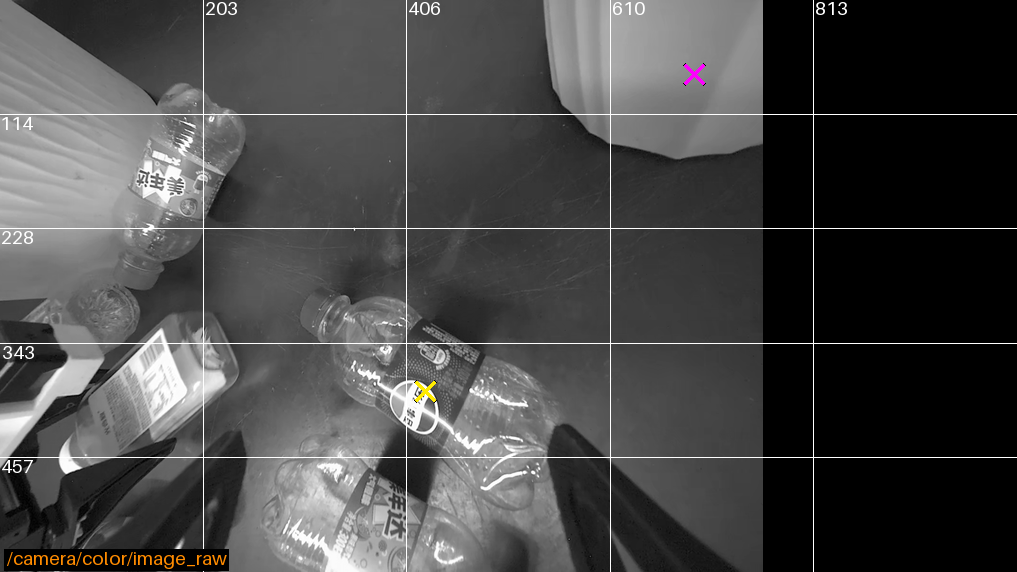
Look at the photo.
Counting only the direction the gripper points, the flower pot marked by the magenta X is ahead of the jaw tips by 6.4 centimeters.
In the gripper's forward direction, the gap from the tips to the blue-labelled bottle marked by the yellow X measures 5.6 centimeters.
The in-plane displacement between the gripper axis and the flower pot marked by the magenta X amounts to 10.8 centimeters right and 9.1 centimeters up.
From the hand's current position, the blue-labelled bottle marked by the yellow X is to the right.
